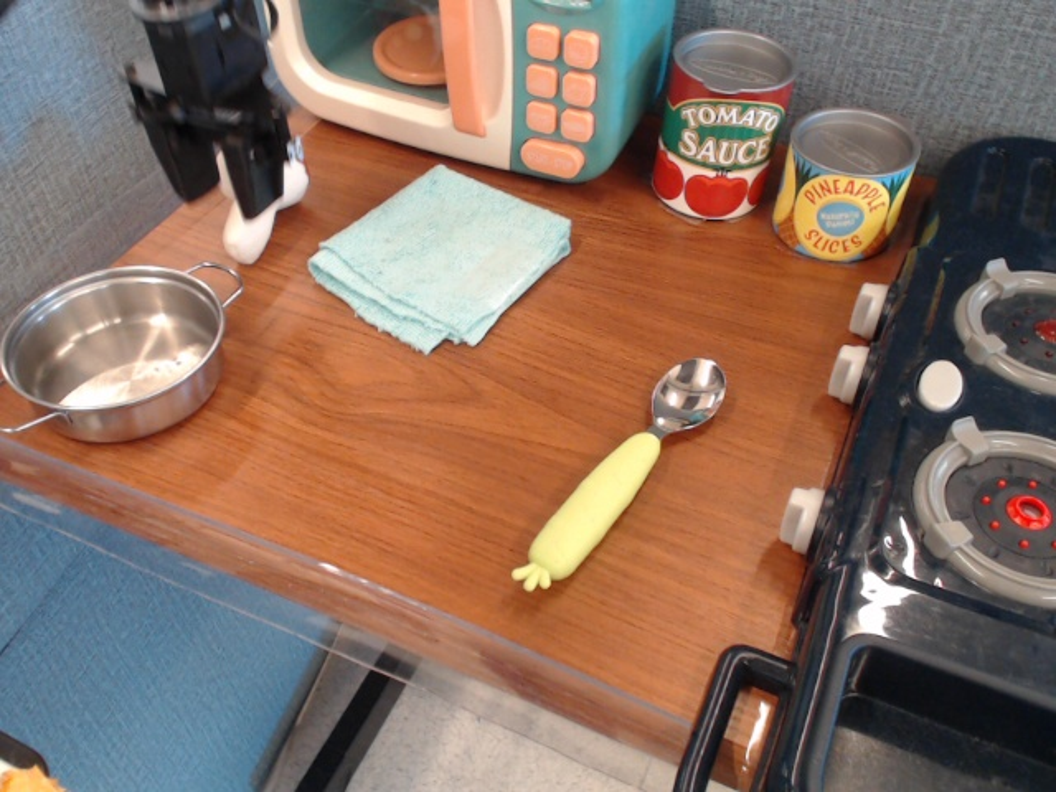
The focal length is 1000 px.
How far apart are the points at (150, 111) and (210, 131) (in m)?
0.034
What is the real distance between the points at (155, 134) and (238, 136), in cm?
4.8
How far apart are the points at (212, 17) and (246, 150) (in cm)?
6.0
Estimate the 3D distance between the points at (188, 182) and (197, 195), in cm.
1.0
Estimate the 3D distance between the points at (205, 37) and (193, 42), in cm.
0.7
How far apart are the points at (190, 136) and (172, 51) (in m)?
0.052
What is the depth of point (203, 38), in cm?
45.4
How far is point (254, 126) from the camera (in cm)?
47.4
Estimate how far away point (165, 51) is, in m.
0.459
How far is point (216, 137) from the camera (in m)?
0.492
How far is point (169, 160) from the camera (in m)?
0.508
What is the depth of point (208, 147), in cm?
52.7
